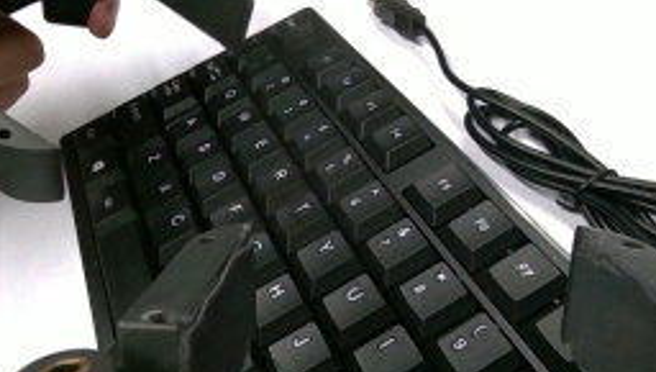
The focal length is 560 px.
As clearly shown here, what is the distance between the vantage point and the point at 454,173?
0.169m

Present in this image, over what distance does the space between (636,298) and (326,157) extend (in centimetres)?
12.9

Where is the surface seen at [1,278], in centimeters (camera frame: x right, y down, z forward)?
(-12.7, 3.6, 22.2)

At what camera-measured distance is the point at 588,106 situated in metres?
0.203

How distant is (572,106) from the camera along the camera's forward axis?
0.673ft

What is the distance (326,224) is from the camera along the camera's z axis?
0.171m

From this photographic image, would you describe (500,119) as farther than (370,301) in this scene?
Yes

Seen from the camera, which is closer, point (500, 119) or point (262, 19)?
point (500, 119)

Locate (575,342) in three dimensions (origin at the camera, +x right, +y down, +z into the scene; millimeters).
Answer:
(42, 26, 90)

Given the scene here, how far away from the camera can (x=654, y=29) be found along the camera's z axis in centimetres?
22.2

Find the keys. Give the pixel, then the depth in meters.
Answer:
(329,252), 0.162 meters

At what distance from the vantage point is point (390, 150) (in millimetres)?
182

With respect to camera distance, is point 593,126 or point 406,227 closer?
point 406,227

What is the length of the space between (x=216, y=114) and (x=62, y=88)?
128 millimetres

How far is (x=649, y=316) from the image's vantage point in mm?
71

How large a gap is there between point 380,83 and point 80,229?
4.87 inches

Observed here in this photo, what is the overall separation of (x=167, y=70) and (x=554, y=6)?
18.9cm

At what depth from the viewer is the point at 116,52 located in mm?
319
